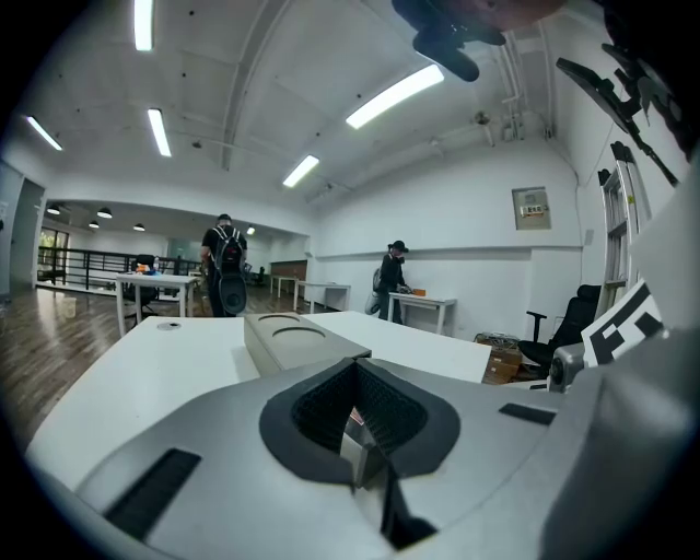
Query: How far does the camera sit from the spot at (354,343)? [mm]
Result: 223 mm
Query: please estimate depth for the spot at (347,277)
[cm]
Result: 388.2 cm
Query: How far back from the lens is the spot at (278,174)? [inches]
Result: 137.6 in
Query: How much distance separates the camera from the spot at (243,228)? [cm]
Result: 504.7 cm
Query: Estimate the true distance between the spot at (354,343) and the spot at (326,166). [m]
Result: 3.886 m
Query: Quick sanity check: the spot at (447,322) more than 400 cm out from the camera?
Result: no
